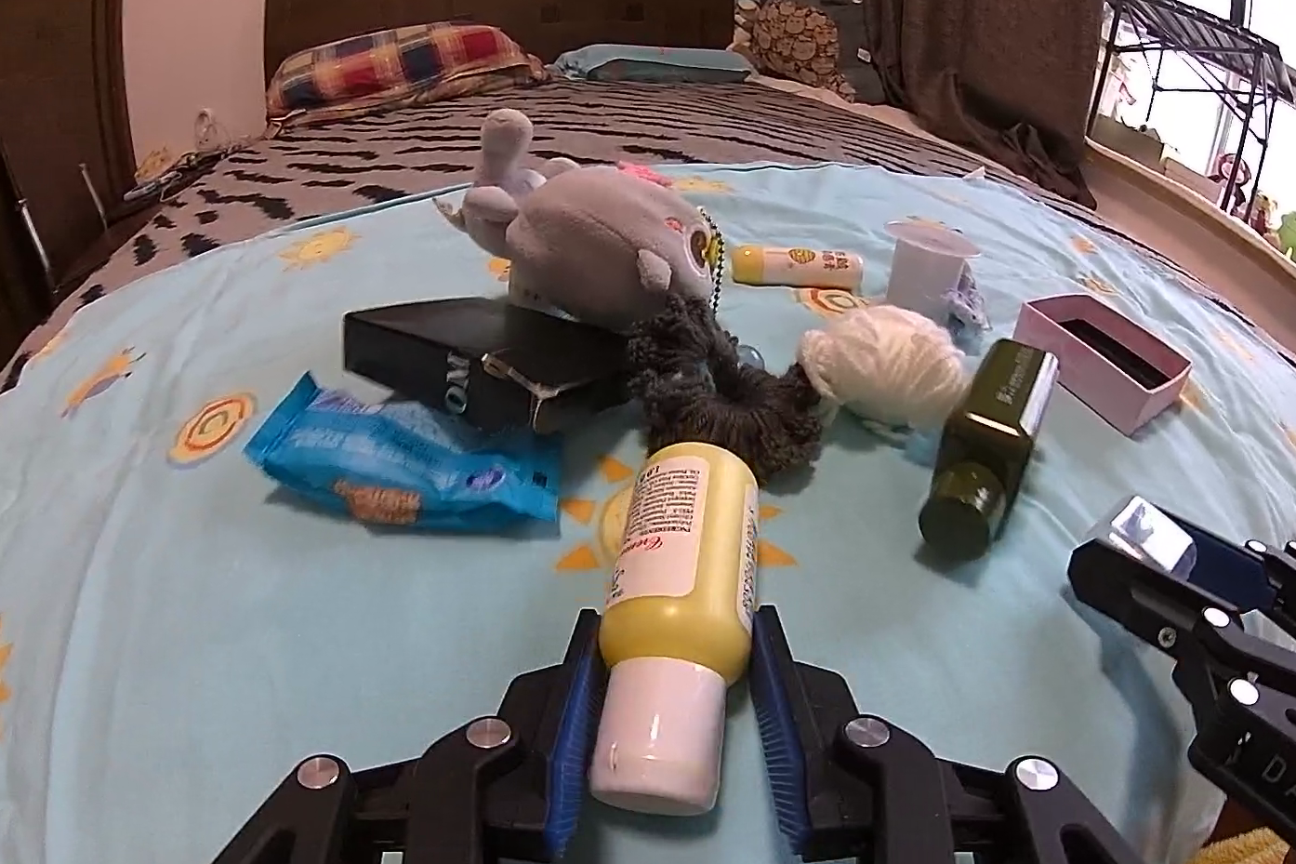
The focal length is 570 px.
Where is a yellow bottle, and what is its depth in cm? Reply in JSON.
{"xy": [681, 598], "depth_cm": 10.1}
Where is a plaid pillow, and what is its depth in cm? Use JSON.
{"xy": [407, 65], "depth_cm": 94.8}
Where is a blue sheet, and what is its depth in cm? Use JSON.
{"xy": [205, 590], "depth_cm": 12.2}
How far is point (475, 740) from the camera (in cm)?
7.2
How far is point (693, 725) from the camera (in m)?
0.090
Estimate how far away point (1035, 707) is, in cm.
11.4
